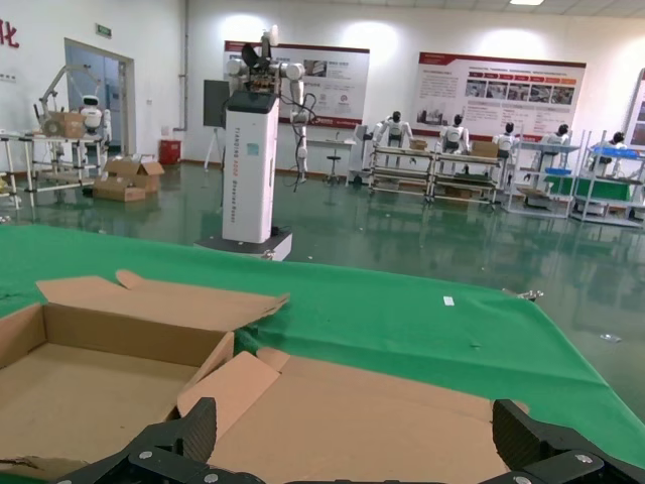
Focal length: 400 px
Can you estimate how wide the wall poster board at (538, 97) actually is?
1.167 metres.
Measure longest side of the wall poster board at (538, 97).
2.545 metres.
